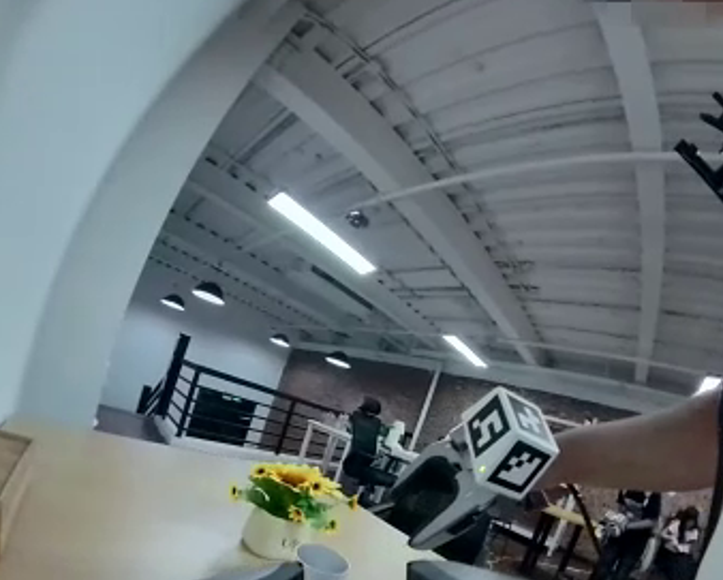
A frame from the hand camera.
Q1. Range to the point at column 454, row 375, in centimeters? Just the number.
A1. 491.9

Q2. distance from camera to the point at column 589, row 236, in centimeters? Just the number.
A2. 244.2

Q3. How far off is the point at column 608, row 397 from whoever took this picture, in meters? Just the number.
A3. 3.810

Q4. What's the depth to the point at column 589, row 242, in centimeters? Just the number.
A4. 249.8

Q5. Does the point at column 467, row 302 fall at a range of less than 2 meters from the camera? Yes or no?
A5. No

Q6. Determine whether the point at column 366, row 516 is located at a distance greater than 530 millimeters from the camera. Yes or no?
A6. Yes

